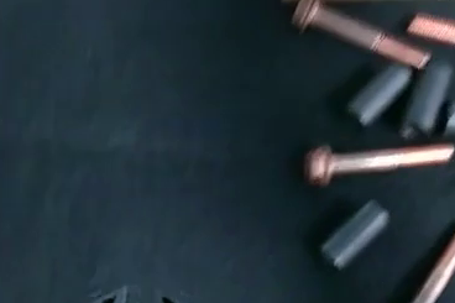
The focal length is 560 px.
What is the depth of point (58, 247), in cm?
28.0
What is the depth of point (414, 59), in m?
0.289
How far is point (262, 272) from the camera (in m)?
0.276
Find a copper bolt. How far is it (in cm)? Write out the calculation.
Location: (324, 163)
Endpoints: (305, 166), (445, 163)
Span in the image = √((445 − 305)² + (166 − 163)²) = 140 px
Physical span ≈ 7.3 cm
Depth = focal length × physical span / span in the image = 560 × 7.3 / 140 = 29.2 cm
